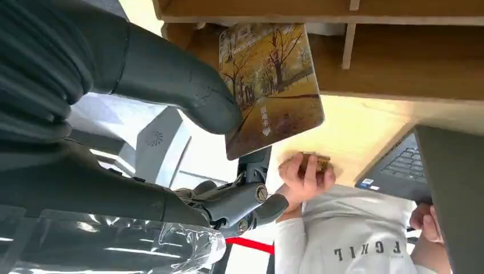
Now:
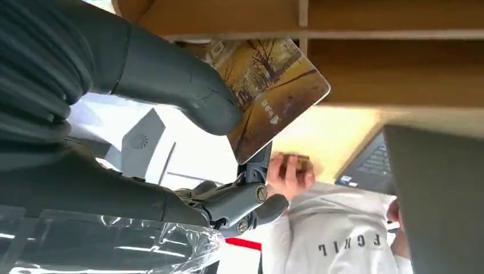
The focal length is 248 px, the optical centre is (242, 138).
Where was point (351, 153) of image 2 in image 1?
[375, 154]
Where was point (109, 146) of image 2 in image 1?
[124, 143]
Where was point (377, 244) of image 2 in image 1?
[397, 251]
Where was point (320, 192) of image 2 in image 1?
[337, 195]
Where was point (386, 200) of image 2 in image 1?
[406, 206]
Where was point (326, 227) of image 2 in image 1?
[343, 231]
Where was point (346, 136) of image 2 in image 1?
[371, 136]
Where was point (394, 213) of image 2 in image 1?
[417, 221]
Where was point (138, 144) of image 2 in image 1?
[153, 141]
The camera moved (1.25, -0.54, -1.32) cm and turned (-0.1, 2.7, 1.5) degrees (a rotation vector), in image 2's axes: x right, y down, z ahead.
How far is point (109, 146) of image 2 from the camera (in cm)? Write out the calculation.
Match in image 1: (124, 143)
Lens distortion: small
Corrected for the turn = (124, 143) rotated by (0.1, -2.7, -1.5) degrees = (110, 146)
Parallax in x = 110 − 109 = 1 px, too small to triangulate
Depth by eye ≈ 313.0 cm
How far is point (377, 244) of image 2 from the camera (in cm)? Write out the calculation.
Match in image 1: (397, 251)
Lens distortion: small
Corrected for the turn = (397, 251) rotated by (0.1, -2.7, -1.5) degrees = (384, 244)
Parallax in x = 384 − 377 = 7 px, too small to triangulate
Depth by eye ≈ 77.2 cm
